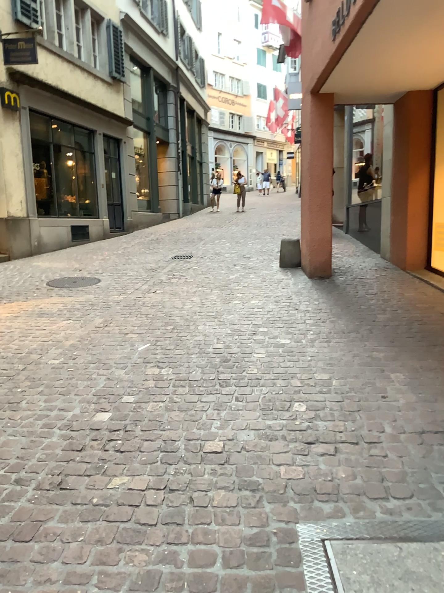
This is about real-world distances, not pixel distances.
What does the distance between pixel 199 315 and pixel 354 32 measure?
9.00ft

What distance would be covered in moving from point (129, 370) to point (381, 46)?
3.54m

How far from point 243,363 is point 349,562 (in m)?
1.88

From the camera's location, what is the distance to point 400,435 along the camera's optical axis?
2.43 meters

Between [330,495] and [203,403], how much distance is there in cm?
106

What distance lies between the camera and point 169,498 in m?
2.04

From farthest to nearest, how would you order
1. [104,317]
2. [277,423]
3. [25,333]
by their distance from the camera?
[104,317] > [25,333] > [277,423]

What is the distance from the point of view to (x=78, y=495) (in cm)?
208

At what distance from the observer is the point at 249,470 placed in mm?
2209

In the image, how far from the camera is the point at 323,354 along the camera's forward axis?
3562mm

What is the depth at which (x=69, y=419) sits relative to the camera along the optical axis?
9.09 feet

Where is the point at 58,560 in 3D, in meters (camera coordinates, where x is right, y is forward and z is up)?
(-0.57, 1.73, -0.95)

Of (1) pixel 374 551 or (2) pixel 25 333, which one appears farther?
(2) pixel 25 333

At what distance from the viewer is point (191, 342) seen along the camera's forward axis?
3.96m

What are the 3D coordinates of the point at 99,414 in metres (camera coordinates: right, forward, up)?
(-0.70, 2.81, -0.71)

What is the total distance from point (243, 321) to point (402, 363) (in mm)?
1553

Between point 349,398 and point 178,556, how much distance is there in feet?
4.82

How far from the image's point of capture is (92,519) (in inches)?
76.0

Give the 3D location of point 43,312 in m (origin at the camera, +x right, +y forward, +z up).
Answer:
(-1.80, 4.98, -0.23)

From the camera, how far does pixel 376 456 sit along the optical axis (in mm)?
2275

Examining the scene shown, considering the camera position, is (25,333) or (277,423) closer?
(277,423)

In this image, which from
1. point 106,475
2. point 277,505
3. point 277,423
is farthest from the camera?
point 277,423

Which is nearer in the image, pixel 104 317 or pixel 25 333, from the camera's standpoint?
pixel 25 333
